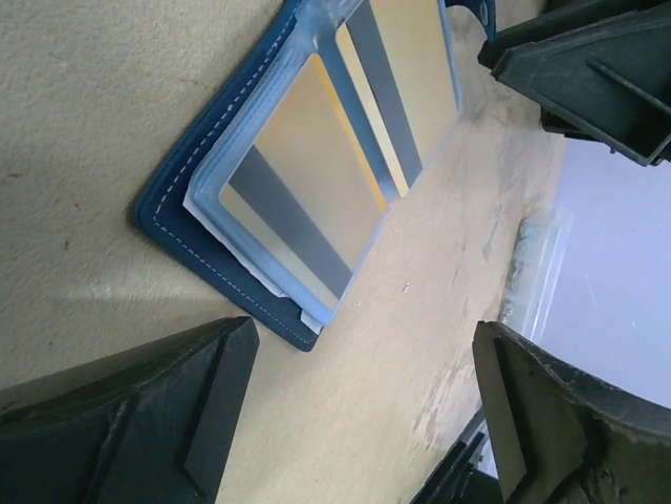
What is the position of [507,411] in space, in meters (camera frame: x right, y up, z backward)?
(0.043, -0.040, -0.108)

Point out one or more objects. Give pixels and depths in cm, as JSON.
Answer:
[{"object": "card holder", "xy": [180, 215], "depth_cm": 11.9}, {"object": "desk", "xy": [40, 127], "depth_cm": 9.5}]

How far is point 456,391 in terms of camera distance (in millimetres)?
462

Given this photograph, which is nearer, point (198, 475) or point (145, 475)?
point (145, 475)

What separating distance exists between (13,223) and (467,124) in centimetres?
25.6

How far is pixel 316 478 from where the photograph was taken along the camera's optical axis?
0.782 feet

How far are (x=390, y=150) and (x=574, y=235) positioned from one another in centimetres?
65.5

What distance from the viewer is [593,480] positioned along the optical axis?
0.210 feet

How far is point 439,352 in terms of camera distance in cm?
37.2

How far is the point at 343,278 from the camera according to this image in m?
0.188

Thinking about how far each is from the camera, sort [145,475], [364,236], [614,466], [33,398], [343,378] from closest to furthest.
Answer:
[614,466]
[145,475]
[33,398]
[364,236]
[343,378]

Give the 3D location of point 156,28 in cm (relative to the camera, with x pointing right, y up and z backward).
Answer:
(-4.0, 5.1, -10.8)

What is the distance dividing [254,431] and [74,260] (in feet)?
0.338

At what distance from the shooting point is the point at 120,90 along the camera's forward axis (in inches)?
4.13

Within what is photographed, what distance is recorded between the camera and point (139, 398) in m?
0.086

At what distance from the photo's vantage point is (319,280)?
17.3 cm

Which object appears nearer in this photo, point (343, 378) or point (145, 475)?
point (145, 475)

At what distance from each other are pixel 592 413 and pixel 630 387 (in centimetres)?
78.3
